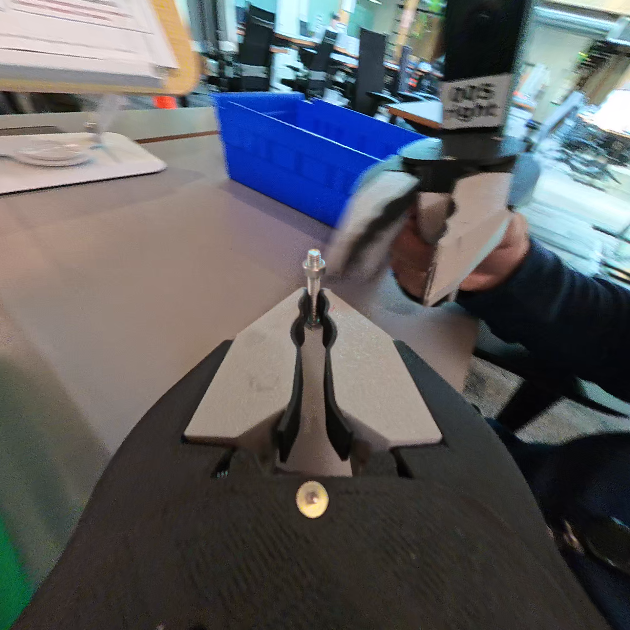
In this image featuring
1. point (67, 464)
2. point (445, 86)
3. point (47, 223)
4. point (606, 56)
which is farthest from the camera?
point (606, 56)

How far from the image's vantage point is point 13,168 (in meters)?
0.317

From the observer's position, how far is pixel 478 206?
0.128m

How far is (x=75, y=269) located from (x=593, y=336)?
52.6 cm

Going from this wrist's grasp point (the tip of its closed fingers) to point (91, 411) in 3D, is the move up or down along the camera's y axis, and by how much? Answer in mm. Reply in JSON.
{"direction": "down", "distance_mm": 74}

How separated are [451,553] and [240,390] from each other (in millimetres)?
57

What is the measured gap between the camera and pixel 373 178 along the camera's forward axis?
0.173 meters

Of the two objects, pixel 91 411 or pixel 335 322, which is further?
pixel 91 411

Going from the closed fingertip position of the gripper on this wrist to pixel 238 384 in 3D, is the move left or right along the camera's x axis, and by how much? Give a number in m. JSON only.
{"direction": "left", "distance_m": 0.022}

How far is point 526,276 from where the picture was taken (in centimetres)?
25.2

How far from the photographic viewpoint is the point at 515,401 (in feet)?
1.476

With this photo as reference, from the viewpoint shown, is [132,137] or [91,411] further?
[132,137]

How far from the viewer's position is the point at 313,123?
48.8cm

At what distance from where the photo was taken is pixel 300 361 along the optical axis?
8.7 cm

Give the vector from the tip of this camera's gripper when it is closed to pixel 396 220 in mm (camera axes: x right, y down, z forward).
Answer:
(50, -43, 8)

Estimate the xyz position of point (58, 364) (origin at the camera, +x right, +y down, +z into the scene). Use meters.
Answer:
(-0.171, 0.033, 0.177)

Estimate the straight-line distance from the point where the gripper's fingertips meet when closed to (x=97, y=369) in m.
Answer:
0.158

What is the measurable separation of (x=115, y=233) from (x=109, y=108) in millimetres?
214

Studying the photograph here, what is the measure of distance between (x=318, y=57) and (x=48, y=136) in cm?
384.9

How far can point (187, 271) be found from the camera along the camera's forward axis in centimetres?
26.0

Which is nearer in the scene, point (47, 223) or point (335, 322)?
point (335, 322)

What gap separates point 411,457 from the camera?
0.060 metres

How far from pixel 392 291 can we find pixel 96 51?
391 millimetres

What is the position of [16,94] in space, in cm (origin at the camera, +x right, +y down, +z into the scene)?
(-188.3, -139.0, 167.0)

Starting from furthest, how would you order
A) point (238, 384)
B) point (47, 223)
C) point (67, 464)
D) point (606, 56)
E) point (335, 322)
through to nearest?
point (606, 56), point (47, 223), point (67, 464), point (335, 322), point (238, 384)

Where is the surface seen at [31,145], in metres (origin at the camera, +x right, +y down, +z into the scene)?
(-0.374, -0.223, 0.349)

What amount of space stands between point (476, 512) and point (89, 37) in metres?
0.455
